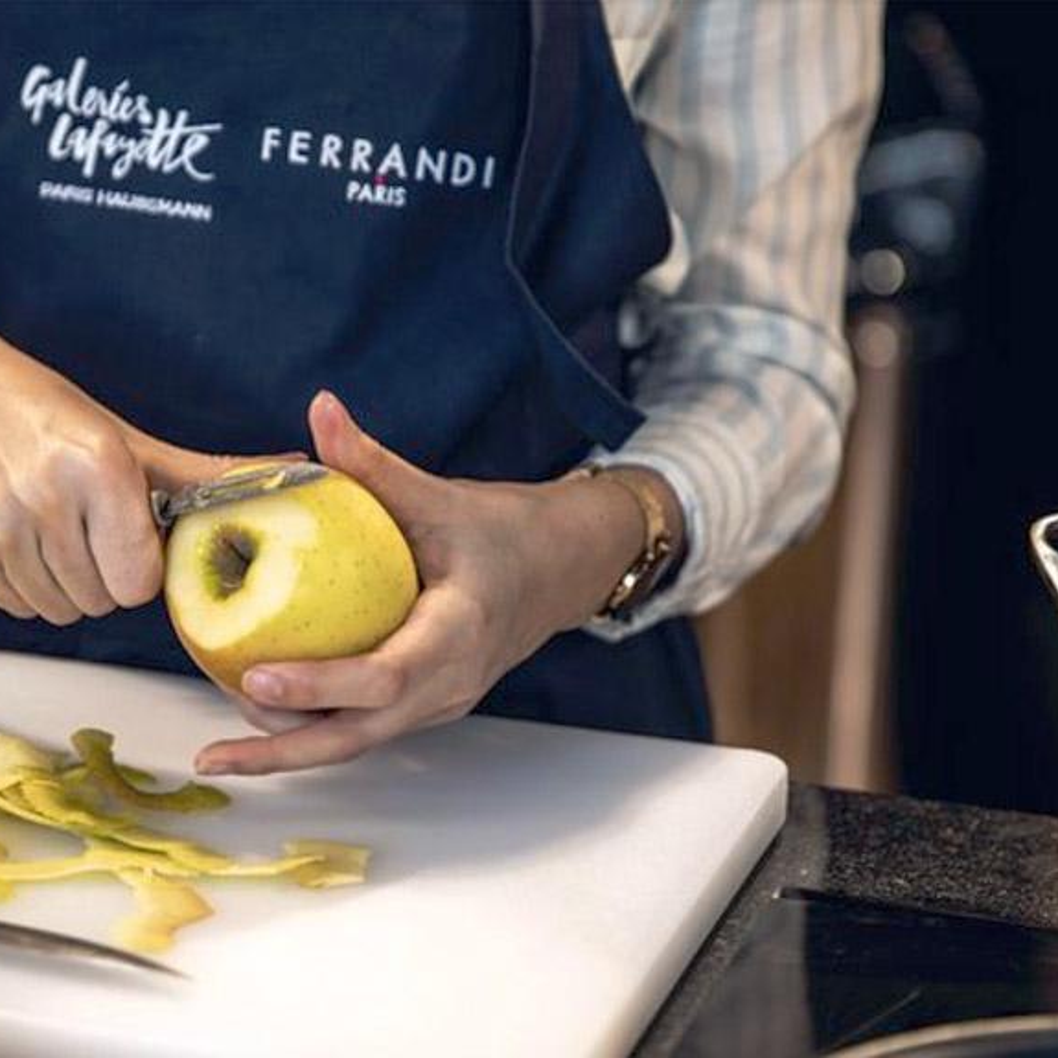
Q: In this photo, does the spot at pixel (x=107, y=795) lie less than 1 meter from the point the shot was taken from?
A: no
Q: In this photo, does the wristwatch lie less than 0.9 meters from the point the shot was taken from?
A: no
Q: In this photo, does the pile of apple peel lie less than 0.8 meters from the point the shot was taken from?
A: no
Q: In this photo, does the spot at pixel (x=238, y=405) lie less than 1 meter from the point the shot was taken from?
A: no
